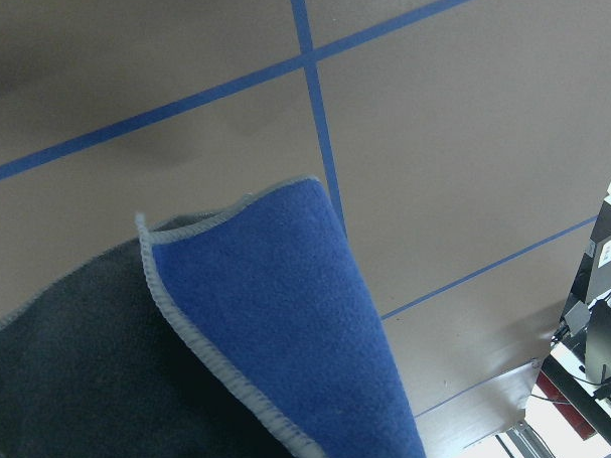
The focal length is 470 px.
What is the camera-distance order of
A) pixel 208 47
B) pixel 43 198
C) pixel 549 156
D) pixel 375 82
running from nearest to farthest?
pixel 208 47 → pixel 43 198 → pixel 375 82 → pixel 549 156

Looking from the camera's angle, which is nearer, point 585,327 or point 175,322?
point 175,322

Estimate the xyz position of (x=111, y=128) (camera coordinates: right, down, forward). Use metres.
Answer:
(-0.137, -0.071, 0.332)

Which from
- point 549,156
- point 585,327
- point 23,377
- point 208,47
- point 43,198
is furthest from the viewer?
point 585,327

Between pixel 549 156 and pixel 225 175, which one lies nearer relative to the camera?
pixel 225 175

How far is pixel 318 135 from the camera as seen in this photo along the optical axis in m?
0.41

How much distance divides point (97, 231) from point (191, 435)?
25.3 cm

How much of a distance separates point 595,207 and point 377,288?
14.10 inches

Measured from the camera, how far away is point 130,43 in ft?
0.99

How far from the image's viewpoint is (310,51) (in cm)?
35.5

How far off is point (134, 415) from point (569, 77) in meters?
0.51

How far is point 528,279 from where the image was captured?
0.74 m

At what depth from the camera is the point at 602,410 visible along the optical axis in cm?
97.0

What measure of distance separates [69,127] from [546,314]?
84.5 centimetres

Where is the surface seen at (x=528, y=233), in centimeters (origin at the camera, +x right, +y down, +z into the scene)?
(31.1, 0.6, 65.1)

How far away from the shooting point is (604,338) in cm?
89.0

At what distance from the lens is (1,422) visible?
0.582ft

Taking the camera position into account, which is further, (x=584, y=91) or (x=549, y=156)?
(x=549, y=156)

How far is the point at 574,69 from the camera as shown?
1.571ft

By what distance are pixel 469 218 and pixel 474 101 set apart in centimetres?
16.9

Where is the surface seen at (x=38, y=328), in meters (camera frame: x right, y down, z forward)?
(-0.111, 0.042, 0.195)

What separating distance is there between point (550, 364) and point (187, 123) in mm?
1017

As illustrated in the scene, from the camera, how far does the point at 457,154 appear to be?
0.49m
